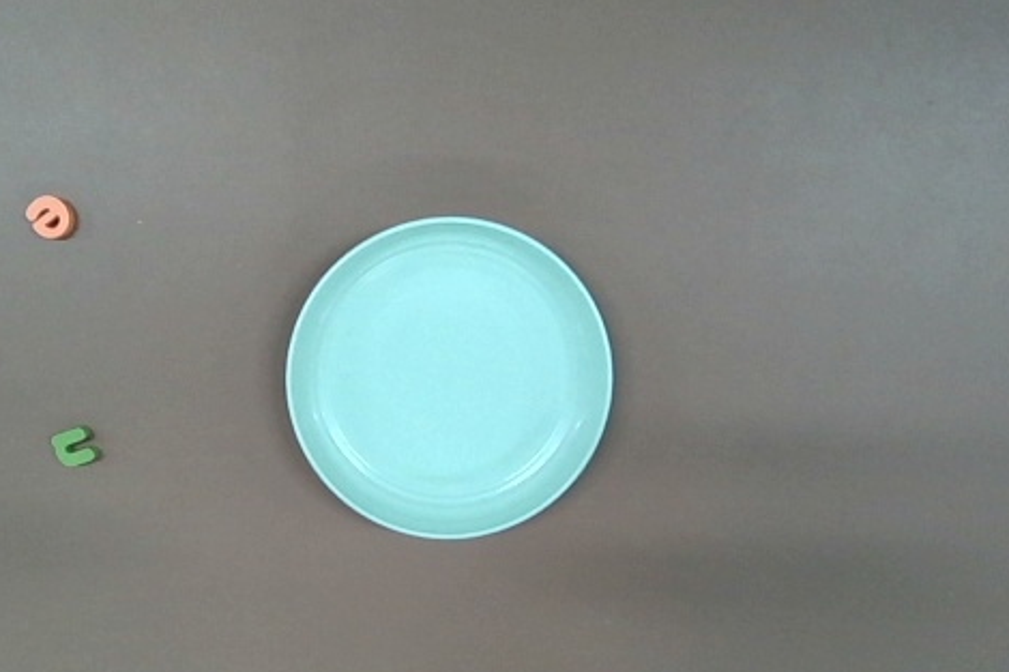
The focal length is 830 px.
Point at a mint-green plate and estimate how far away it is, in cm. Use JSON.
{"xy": [451, 348], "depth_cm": 52.0}
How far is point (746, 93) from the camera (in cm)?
48.8
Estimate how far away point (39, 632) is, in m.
0.577
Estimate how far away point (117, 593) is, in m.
0.569
